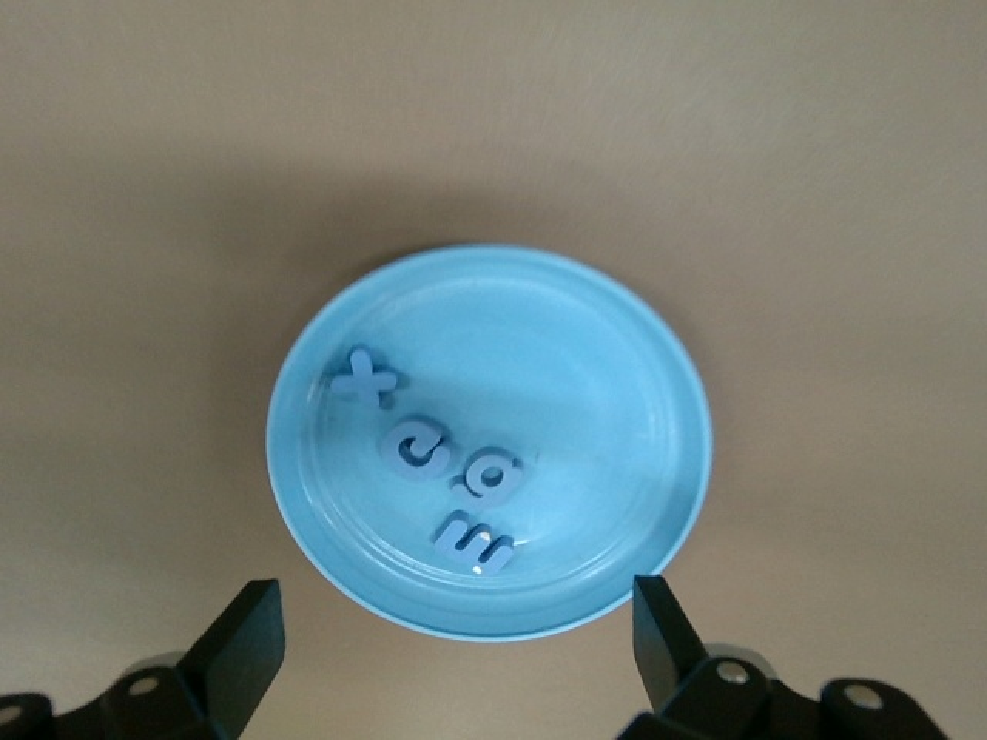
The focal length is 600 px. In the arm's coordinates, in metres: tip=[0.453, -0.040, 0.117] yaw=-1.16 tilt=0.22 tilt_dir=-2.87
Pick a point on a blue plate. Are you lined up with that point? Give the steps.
Blue plate: pixel (491, 438)
Going straight down, the gripper lands at: (478, 413)
Gap right in the image: about 0.006 m
Gap up in the image: about -0.013 m
Image right, in the arm's axes = (cos(yaw), sin(yaw)) = (cos(-1.16), sin(-1.16)) = (0.399, -0.917)
Image up, in the arm's axes = (-sin(yaw), cos(yaw)) = (0.917, 0.399)
Move = gap right * image right + gap up * image up = 0.006 * (0.399, -0.917) + (-0.013) * (0.917, 0.399) = (-0.010, -0.011) m
Goal = tip + move = (0.453, -0.040) + (-0.010, -0.011) = (0.443, -0.051) m
Length of the move = sqrt((-0.010)^2 + (-0.011)^2) = 0.015 m
Lined up (within 0.02 m)? 0.015 < 0.02, so yes
